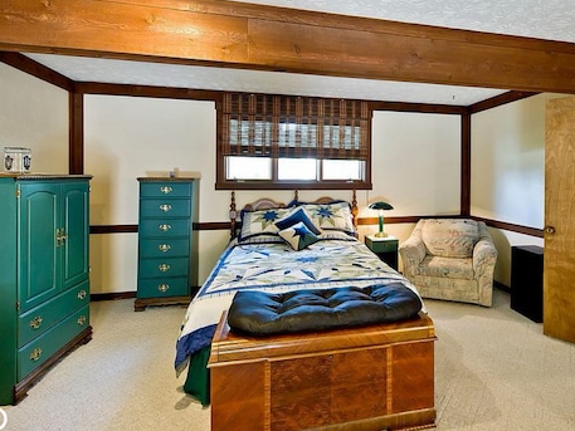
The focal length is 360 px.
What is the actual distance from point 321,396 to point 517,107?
3.92 meters

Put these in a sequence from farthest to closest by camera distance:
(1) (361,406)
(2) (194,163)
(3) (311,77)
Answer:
(2) (194,163), (3) (311,77), (1) (361,406)

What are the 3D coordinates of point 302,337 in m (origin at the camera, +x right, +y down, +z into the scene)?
(0.08, 0.58, 1.73)

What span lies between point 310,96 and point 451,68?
223 cm

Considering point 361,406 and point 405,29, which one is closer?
point 361,406

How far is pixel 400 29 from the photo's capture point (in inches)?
95.2

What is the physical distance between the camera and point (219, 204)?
448 centimetres

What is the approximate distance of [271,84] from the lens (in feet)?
13.3

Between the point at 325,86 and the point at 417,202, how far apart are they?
2.04m

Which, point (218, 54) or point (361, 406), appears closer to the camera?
point (361, 406)

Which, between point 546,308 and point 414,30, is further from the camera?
point 546,308

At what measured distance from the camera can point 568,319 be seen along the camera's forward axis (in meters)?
2.78

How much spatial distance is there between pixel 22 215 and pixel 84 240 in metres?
0.83

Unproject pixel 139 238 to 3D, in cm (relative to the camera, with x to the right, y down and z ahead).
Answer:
(-150, 23, 394)

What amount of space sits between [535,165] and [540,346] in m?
1.93

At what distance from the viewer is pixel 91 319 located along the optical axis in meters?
3.74

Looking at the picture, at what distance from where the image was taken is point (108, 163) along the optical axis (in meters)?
4.30

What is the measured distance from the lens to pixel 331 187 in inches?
183

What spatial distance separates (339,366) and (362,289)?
0.54m

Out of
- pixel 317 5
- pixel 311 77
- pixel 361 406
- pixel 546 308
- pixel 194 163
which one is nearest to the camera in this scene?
pixel 361 406

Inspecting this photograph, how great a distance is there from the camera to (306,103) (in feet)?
14.8

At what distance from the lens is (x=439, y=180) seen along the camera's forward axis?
4886 millimetres

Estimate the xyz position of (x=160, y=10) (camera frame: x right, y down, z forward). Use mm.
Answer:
(-725, -1192, 2217)
